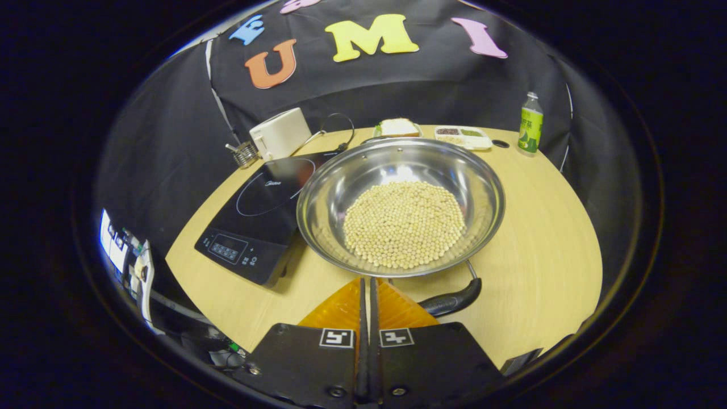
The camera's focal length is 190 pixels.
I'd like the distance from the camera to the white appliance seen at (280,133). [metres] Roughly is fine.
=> Maybe 0.50 m.
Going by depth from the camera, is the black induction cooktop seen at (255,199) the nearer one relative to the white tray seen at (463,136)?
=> yes
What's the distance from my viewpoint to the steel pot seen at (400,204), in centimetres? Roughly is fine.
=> Estimated at 29 cm.
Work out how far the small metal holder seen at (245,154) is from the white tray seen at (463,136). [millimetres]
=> ~771 mm
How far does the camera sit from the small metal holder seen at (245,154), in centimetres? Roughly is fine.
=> Depth: 58 cm.
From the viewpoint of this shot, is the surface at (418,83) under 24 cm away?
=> no
